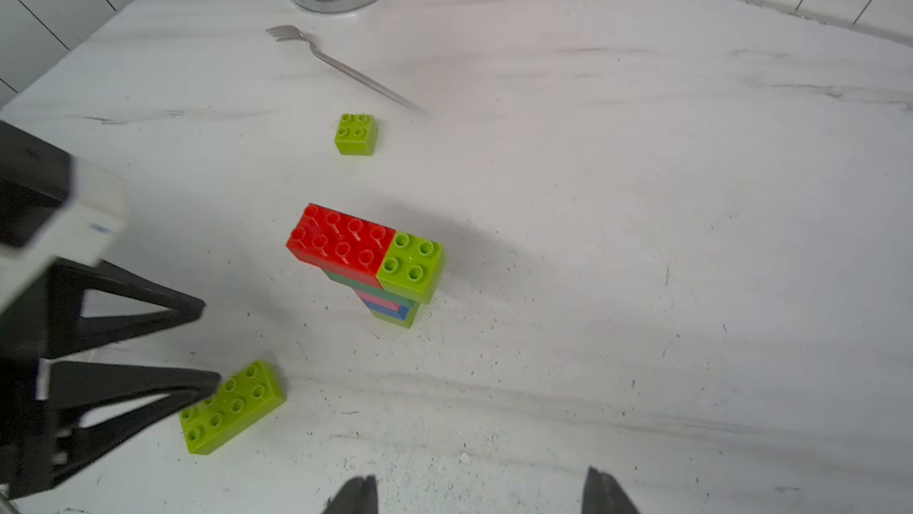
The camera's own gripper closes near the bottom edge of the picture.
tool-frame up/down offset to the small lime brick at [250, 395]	down 13.3 cm
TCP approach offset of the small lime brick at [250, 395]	16.8 cm
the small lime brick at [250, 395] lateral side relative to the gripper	left
